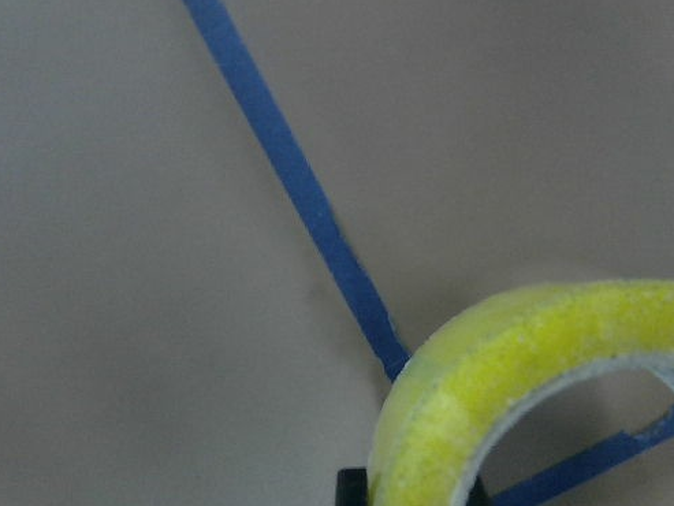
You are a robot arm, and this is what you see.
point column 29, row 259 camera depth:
0.197 metres
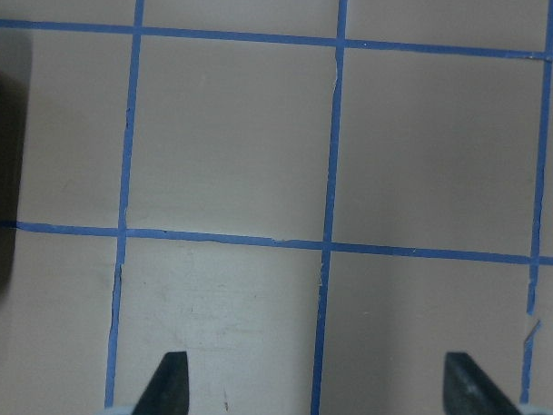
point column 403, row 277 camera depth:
0.479 metres
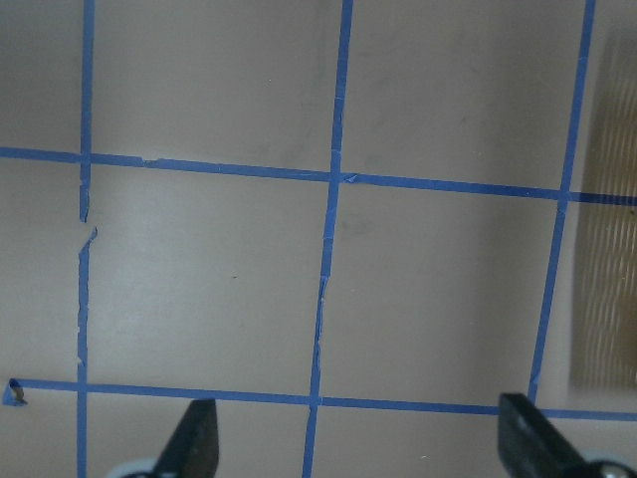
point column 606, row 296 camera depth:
0.492 metres
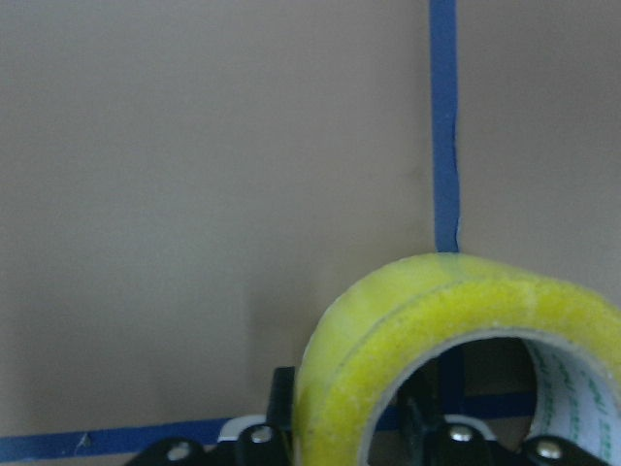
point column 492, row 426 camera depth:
0.177 metres
